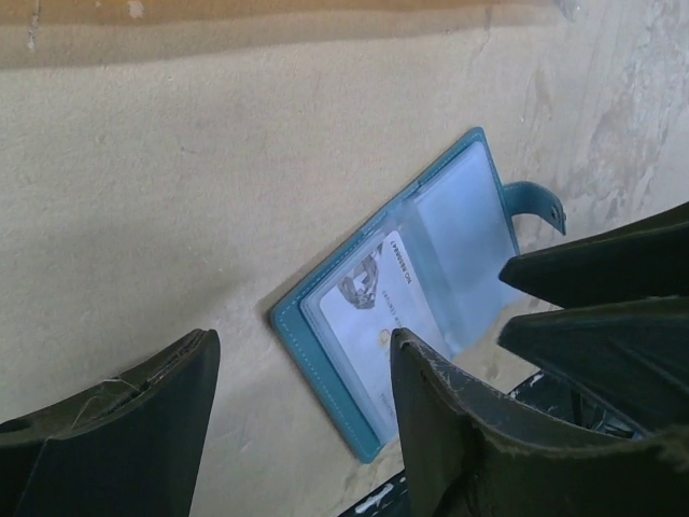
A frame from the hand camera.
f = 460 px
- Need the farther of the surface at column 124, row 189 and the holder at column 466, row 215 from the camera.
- The holder at column 466, row 215 is further away.
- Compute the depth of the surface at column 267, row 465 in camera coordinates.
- 19.7 centimetres.
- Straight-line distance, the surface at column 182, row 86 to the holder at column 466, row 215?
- About 15.4 centimetres.
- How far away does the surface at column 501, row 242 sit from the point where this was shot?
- It's 26.9 centimetres away.
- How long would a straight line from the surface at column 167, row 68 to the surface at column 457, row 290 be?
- Somewhere around 17.5 centimetres.
